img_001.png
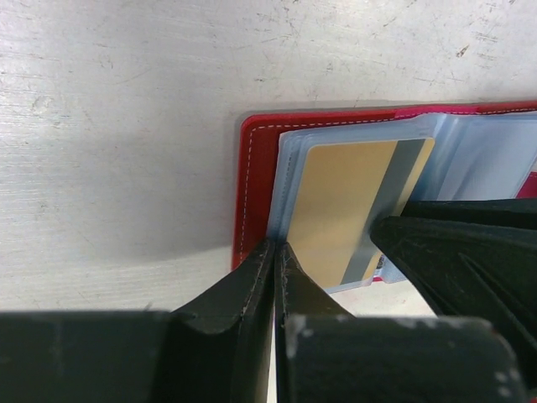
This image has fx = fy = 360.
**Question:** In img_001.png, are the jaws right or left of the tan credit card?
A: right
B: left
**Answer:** B

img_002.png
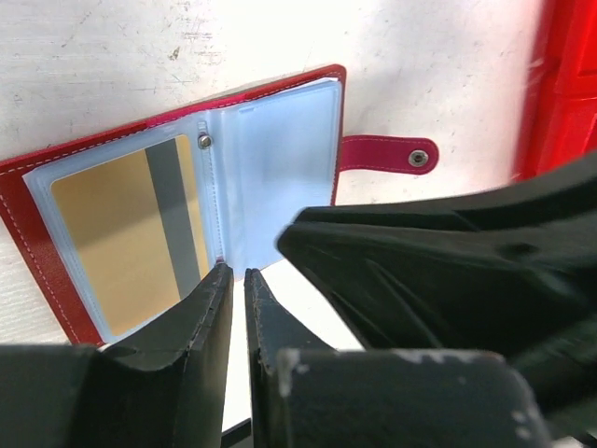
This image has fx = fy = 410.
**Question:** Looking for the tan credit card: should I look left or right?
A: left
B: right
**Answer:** A

